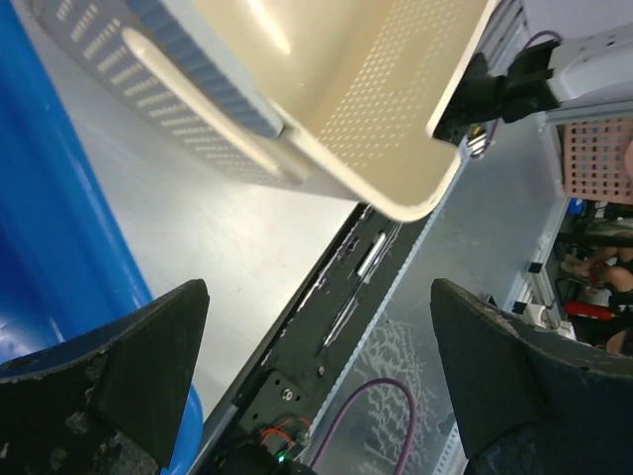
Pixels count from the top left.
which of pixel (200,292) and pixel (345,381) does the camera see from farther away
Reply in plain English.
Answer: Pixel (345,381) lies farther out.
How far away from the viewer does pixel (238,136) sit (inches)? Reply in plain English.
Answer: About 8.1 inches.
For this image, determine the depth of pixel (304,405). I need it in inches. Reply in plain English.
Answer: It's roughly 17.5 inches from the lens.
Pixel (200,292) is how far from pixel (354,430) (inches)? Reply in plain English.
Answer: My estimate is 17.8 inches.
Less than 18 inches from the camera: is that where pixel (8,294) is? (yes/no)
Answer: Yes
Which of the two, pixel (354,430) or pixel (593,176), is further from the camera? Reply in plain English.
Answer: I think pixel (593,176).
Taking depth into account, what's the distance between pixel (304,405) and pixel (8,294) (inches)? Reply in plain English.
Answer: Approximately 12.2 inches.
